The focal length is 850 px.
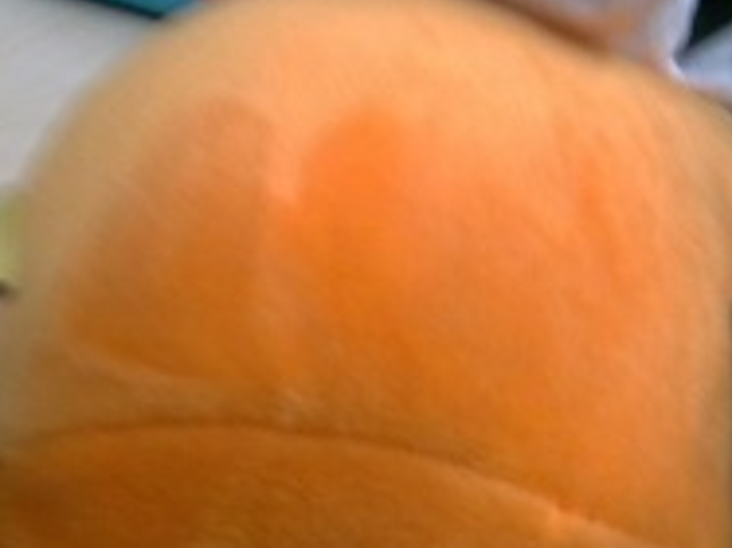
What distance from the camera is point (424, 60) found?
9.6 centimetres

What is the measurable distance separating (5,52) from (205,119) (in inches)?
7.74

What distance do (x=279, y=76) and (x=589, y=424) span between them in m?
0.047

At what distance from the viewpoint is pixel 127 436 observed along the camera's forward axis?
0.075 m

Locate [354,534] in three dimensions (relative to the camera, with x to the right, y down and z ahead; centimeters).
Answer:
(-0.1, 2.2, 7.3)

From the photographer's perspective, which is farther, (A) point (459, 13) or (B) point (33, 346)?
(A) point (459, 13)

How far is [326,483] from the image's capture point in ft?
0.241

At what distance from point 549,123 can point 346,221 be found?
25 millimetres

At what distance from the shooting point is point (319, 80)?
3.47 inches

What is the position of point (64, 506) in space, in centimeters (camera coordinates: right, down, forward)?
(-2.8, 2.1, 7.5)

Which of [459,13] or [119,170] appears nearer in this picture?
[119,170]

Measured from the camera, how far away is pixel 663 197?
0.306ft

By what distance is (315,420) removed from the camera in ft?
0.244

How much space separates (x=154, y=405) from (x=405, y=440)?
22 millimetres

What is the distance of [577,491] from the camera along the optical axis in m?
0.079

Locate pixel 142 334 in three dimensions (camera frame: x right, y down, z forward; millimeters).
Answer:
(-21, 6, 77)

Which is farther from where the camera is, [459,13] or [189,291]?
[459,13]

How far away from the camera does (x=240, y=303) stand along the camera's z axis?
0.077 metres

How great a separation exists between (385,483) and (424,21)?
0.193ft

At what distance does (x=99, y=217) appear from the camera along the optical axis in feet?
0.270
